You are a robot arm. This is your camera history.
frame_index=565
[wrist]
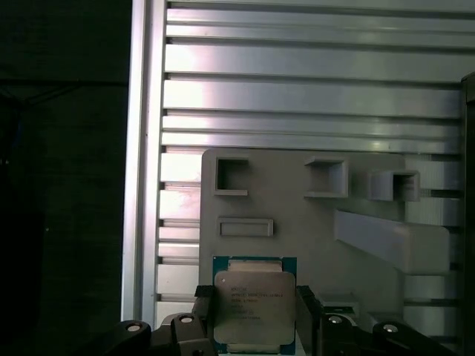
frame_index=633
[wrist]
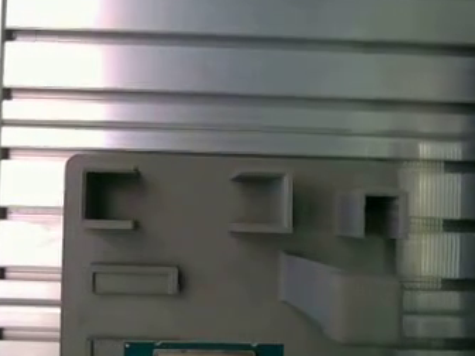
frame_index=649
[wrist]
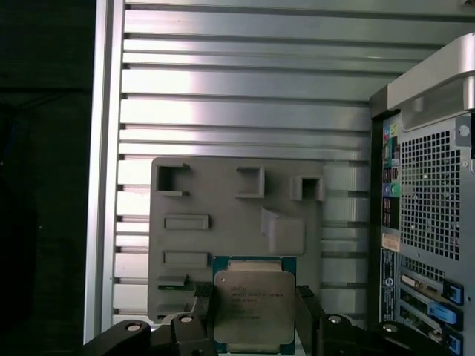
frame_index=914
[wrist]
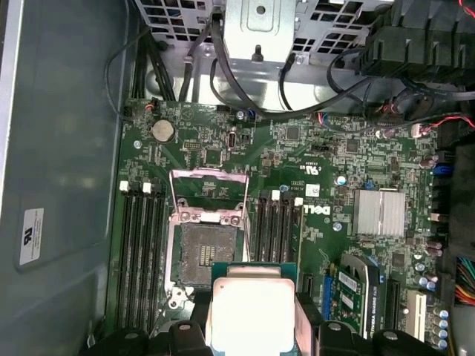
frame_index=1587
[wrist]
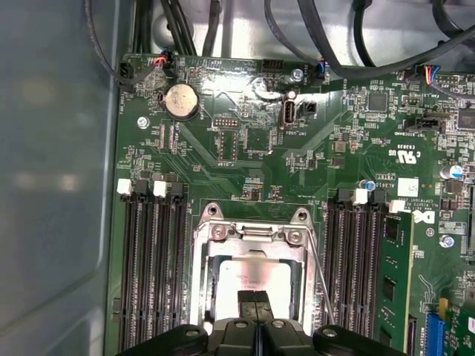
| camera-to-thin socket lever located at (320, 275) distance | 0.182 m. |
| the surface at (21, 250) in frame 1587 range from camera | 0.111 m. |
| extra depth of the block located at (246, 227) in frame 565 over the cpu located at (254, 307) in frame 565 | 0.149 m. |
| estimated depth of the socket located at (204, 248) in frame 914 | 0.274 m. |
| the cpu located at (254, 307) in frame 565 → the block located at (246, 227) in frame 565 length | 0.151 m. |
